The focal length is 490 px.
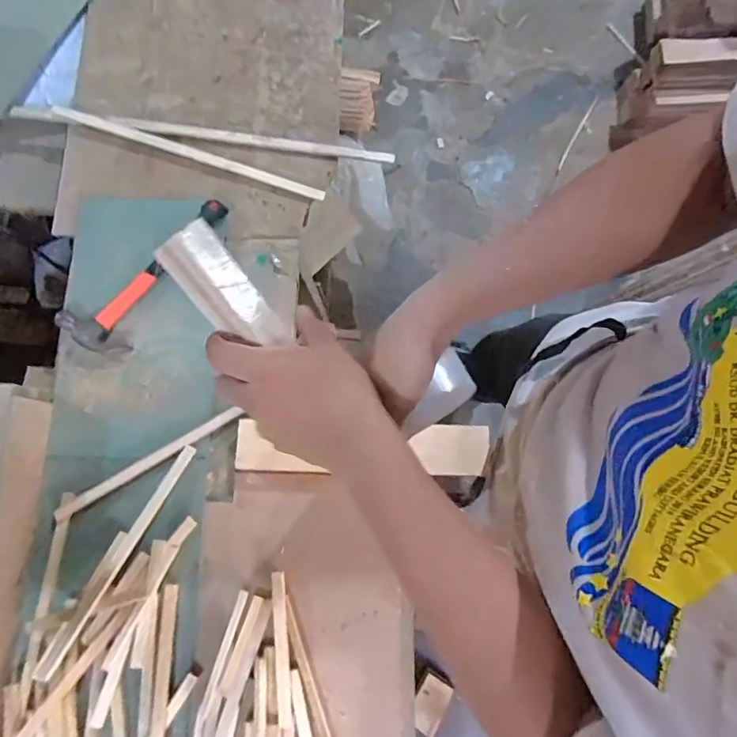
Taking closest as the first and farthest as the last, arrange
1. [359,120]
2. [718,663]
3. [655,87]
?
[718,663] → [359,120] → [655,87]

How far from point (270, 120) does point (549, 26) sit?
1.43 metres

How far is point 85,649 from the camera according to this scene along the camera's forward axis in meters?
0.56

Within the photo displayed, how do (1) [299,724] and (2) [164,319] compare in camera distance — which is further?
(2) [164,319]

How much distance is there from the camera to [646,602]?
0.22 meters

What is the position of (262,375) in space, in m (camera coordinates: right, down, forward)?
(-0.077, 0.005, 0.353)

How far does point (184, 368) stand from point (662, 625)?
587 mm

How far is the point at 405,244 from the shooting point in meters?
1.57

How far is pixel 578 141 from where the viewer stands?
5.105ft

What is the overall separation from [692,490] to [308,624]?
0.48m

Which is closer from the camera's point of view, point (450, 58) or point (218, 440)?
point (218, 440)

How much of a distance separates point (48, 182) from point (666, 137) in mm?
860

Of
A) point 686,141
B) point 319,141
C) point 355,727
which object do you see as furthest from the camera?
point 319,141

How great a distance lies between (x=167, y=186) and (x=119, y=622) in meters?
0.59

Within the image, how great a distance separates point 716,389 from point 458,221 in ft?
4.66

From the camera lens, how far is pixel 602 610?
24.5cm

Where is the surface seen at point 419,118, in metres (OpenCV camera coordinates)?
(0.171, -0.838, 1.631)

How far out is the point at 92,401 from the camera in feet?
2.12

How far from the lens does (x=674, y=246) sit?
34.8cm

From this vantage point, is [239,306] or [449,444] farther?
[449,444]

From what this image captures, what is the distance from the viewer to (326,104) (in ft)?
2.49

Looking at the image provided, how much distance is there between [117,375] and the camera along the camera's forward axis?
65.4cm

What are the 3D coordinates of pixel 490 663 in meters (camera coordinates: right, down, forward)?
(0.079, 0.190, 0.315)
